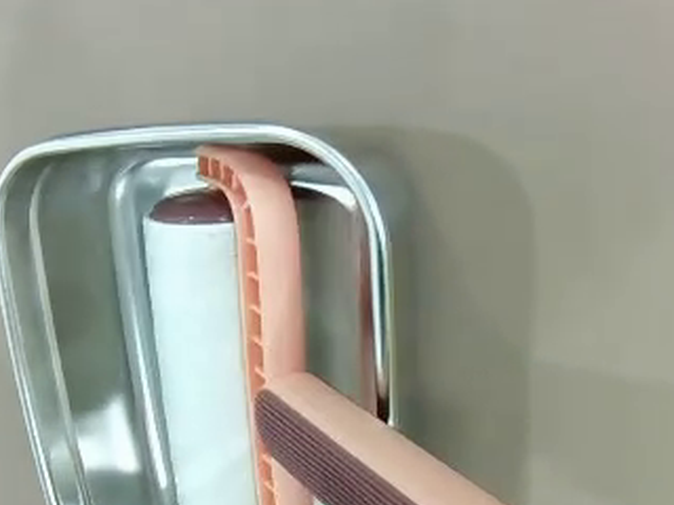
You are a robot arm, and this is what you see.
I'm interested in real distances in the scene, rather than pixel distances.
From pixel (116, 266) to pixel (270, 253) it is 10 centimetres.
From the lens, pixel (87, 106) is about 27 centimetres away.
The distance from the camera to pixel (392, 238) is 23 centimetres.
